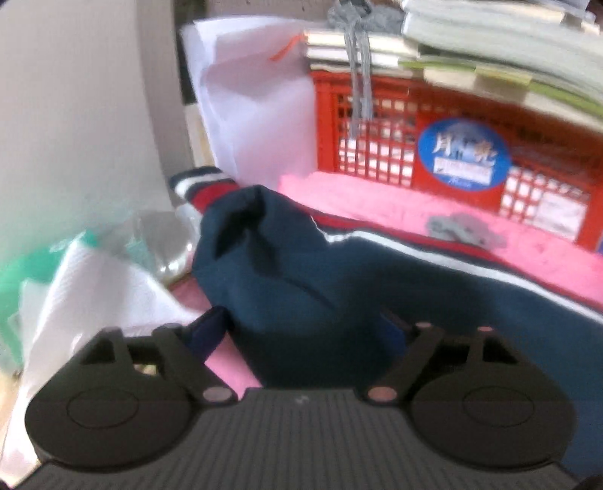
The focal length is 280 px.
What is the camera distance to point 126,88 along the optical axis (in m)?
0.166

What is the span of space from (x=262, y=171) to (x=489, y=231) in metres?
0.240

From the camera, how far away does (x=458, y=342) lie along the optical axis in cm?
7.9

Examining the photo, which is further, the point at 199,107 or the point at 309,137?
the point at 309,137

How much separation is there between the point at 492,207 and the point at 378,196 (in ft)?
0.411

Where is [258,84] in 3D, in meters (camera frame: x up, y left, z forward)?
(0.159, 0.043, 0.253)

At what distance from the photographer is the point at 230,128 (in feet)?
0.812

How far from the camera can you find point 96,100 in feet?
0.498

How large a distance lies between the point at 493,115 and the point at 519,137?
3.3cm

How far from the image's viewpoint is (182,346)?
79 millimetres

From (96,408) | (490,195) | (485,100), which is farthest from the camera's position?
(490,195)

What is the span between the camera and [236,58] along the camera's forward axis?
220mm

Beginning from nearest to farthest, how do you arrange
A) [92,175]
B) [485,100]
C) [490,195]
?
[92,175], [485,100], [490,195]

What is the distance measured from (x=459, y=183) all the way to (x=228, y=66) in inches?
10.17

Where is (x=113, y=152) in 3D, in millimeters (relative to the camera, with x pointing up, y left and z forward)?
(70, 148, 178)

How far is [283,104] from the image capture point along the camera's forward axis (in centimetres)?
28.6

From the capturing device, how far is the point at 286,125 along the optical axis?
300 mm

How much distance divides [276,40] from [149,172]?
0.621 ft

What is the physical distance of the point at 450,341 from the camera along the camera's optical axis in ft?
0.264

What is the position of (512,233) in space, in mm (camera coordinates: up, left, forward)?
(8, -208, 218)

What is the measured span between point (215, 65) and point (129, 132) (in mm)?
96

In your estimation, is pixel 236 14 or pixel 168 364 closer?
pixel 168 364

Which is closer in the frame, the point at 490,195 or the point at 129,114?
the point at 129,114
